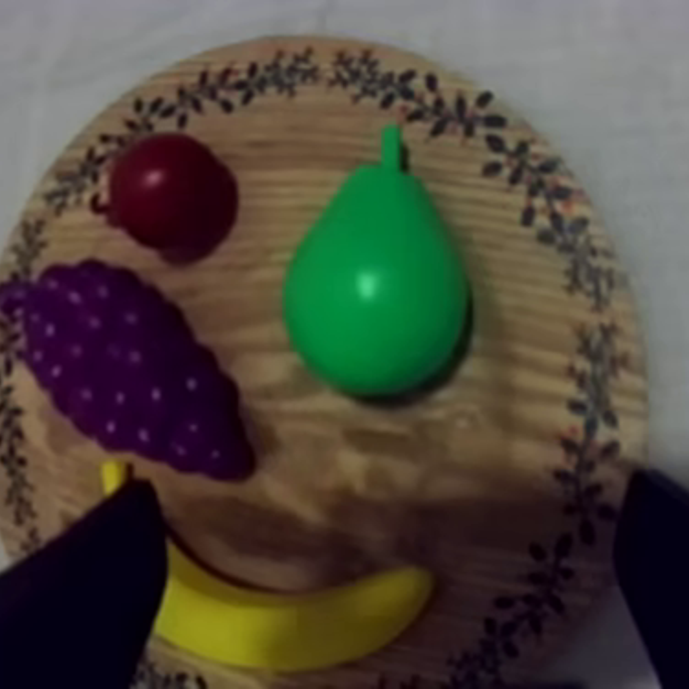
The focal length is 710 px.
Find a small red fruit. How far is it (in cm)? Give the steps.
Position in the image: (173, 189)
Opposite edges: (140, 243), (204, 147)
Apparent span = sqrt((204 - 140)^2 + (243 - 147)^2) = 115 px
True span: about 4.9 cm
Distance = focal length * true span / apparent span = 710 * 4.9 / 115 = 30.3 cm
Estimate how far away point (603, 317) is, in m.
0.258
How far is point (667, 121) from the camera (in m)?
0.265
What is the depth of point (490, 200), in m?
0.274
